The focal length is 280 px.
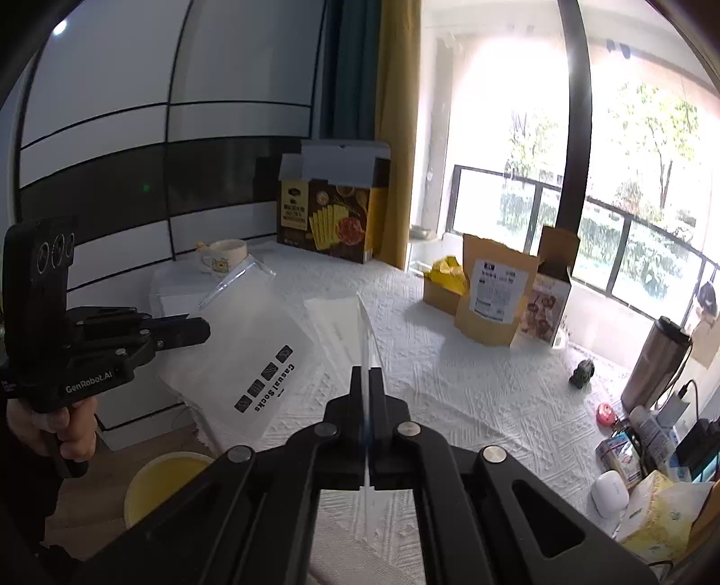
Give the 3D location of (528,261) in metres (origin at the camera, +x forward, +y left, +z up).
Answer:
(0.400, -0.277, 0.066)

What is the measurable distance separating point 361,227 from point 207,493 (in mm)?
735

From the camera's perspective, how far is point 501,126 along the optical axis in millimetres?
1769

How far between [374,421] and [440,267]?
0.542m

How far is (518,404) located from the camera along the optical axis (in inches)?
13.11

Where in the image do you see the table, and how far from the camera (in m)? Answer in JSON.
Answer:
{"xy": [450, 405], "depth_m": 0.339}

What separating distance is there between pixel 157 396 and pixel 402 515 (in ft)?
3.603

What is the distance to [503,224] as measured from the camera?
2056mm

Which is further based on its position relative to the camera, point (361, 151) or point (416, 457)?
point (361, 151)

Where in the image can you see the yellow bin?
(156, 486)

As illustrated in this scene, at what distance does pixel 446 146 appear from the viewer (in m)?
2.001

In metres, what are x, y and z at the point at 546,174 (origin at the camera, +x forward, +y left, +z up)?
(1.652, -1.443, 0.992)

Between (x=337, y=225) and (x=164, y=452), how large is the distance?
1.150 m

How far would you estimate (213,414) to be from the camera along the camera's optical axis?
187 millimetres

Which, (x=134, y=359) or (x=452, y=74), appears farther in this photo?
(x=452, y=74)

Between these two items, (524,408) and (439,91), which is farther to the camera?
(439,91)

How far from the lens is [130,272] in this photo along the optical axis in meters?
0.635

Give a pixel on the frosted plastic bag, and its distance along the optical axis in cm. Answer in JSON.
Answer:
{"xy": [252, 359], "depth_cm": 20.1}

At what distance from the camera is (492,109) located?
1.751 meters

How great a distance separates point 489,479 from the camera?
5.5cm
